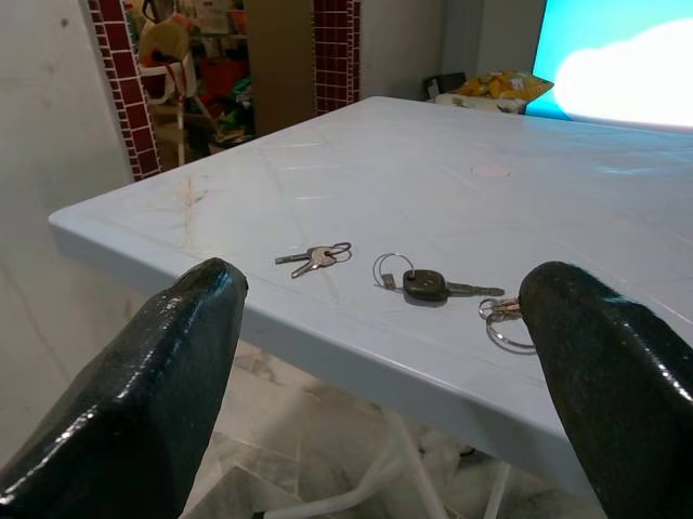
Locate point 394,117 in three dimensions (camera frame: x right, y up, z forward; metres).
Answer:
(0.100, 0.277, 0.898)

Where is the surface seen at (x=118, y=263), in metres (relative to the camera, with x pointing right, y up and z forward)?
(-0.219, -0.010, 0.424)

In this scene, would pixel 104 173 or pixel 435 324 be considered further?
pixel 104 173

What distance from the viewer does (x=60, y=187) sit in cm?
86.8

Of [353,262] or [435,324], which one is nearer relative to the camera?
[435,324]

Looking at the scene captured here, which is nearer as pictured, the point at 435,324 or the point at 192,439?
the point at 192,439

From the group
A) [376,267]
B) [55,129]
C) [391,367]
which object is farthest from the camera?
[55,129]

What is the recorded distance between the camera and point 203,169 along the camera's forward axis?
0.607 meters

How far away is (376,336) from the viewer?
30.4 cm

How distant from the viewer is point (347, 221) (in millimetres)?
460

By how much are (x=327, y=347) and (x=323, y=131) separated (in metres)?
0.581

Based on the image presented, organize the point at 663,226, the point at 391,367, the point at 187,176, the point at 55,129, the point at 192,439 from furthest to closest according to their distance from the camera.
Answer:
1. the point at 55,129
2. the point at 187,176
3. the point at 663,226
4. the point at 391,367
5. the point at 192,439

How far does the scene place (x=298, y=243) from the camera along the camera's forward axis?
0.419 metres

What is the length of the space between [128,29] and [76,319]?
2.004 ft

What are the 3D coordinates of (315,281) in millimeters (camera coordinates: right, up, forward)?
(-25, -23, 364)

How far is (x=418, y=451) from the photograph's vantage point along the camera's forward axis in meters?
0.620

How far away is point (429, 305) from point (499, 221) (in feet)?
0.573

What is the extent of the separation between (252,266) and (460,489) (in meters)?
0.794

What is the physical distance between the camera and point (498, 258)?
391 millimetres

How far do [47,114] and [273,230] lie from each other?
2.170 feet

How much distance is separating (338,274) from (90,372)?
12.35 inches

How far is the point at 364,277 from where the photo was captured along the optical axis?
368 millimetres

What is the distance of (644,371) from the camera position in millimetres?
63
